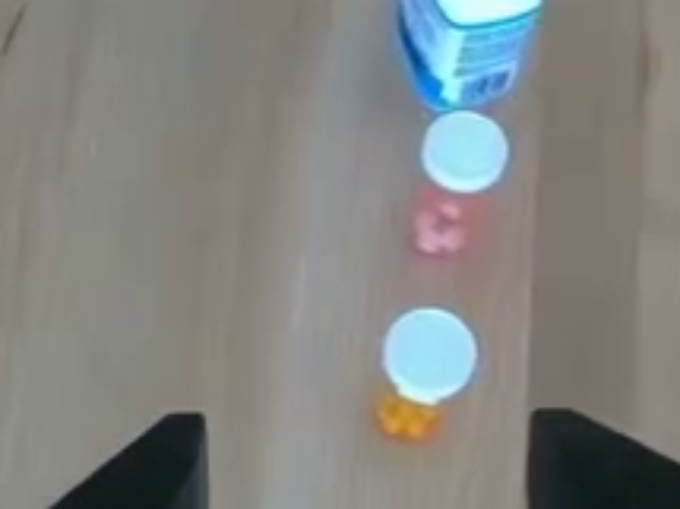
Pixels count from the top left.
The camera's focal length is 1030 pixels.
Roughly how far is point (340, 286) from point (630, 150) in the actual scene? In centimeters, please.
16.4
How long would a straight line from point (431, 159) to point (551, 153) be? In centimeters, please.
14.3
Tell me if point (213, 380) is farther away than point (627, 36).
Nope
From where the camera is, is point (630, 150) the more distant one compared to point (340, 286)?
Yep
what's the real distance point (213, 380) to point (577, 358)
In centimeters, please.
15.1
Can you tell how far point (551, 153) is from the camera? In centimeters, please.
45.7
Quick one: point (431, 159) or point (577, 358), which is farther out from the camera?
point (577, 358)
